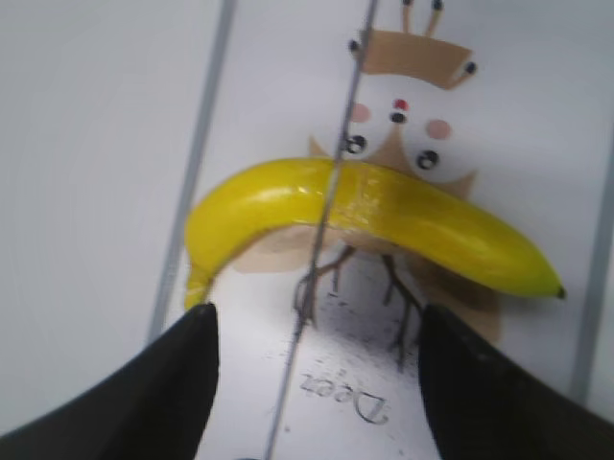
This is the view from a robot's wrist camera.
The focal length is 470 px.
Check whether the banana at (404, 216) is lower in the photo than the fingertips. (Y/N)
N

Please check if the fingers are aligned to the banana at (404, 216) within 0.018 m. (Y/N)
N

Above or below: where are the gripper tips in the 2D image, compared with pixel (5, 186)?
below

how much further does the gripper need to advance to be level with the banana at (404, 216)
11 cm

